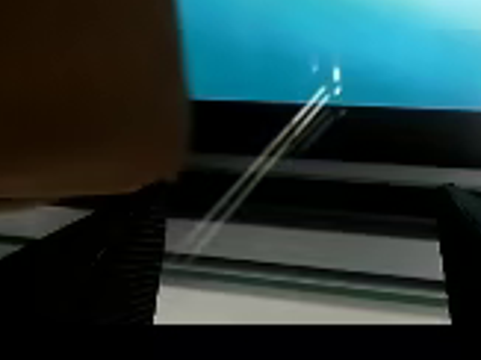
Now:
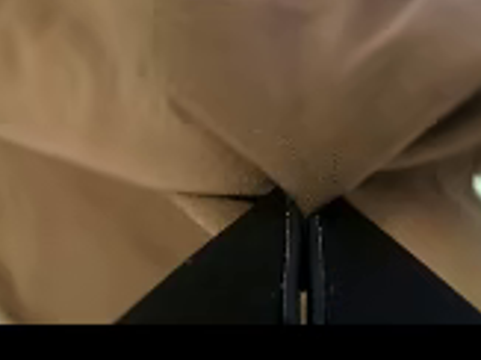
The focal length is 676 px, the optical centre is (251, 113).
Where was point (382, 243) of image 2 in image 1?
on the gripper
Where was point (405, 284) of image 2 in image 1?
on the gripper
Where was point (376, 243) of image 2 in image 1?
on the gripper
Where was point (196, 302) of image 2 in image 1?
on the gripper
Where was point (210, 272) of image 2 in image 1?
on the gripper
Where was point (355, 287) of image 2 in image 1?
on the gripper
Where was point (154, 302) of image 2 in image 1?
on the gripper
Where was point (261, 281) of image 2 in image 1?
on the gripper
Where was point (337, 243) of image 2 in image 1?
on the gripper
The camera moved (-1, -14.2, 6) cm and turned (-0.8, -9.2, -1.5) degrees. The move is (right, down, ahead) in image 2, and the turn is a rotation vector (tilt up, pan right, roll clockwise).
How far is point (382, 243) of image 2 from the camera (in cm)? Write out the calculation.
Same point in image 1: it moves with the camera, so can't triangulate
Estimated depth ≈ 13.2 cm
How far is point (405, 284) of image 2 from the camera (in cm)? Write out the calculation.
Same point in image 1: it moves with the camera, so can't triangulate
Estimated depth ≈ 11.4 cm
